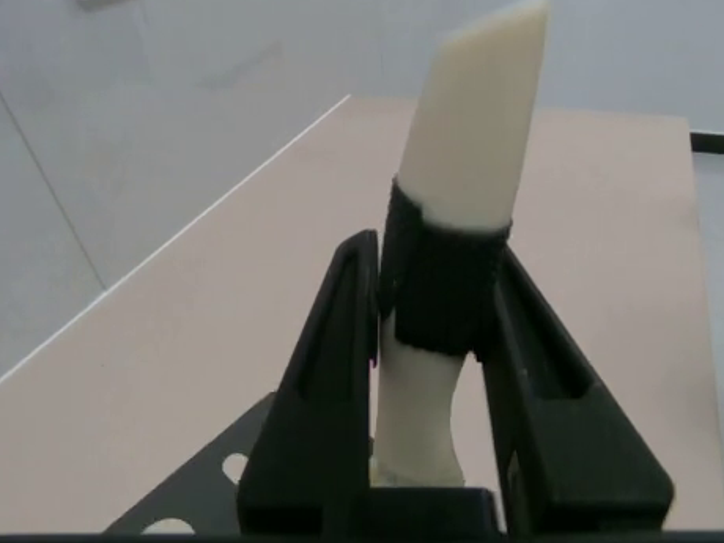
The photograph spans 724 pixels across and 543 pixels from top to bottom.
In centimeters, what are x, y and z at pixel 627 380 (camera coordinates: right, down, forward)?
(21.8, 9.0, 41.1)

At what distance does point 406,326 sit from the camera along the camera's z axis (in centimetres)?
8.7

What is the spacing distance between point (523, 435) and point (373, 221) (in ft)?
1.908

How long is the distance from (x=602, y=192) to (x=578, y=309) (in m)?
0.237

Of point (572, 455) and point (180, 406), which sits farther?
point (180, 406)

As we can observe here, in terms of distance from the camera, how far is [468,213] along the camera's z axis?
0.075m

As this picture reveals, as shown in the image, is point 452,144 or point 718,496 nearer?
point 452,144

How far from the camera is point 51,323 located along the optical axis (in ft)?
1.722

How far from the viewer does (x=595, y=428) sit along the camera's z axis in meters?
0.064

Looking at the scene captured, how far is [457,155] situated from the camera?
0.072 m

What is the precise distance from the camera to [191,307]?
54.5cm

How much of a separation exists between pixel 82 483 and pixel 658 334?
19.41 inches

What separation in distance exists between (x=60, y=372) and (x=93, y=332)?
52 mm

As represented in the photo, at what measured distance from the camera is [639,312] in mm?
480

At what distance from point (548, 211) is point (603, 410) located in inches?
24.04

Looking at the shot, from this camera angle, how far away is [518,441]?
0.226 ft

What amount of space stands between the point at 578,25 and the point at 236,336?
190.4 centimetres

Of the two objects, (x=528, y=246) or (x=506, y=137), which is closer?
(x=506, y=137)

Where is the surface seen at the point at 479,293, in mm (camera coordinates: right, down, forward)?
(19, 4, 83)

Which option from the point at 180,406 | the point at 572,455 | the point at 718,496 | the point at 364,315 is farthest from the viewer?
the point at 180,406

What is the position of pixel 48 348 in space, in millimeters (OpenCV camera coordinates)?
(-309, 76, 518)

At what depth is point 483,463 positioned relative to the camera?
1.173 feet

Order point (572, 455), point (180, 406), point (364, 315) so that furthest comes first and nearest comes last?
point (180, 406) → point (364, 315) → point (572, 455)
